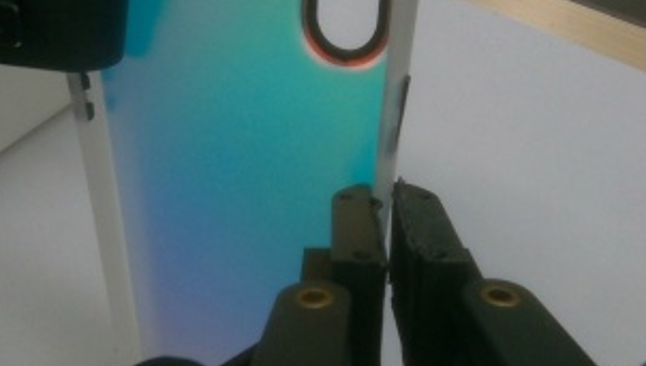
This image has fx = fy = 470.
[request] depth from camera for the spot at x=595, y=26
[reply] 421 mm.
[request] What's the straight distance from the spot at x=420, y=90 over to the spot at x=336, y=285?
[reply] 274 mm.
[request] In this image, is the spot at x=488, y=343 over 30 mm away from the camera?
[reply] Yes.
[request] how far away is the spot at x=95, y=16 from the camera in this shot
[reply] 111 mm.
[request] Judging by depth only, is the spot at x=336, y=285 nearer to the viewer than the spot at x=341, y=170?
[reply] Yes.
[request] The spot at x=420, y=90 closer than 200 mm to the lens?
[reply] No.
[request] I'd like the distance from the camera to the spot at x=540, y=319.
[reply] 63 mm.
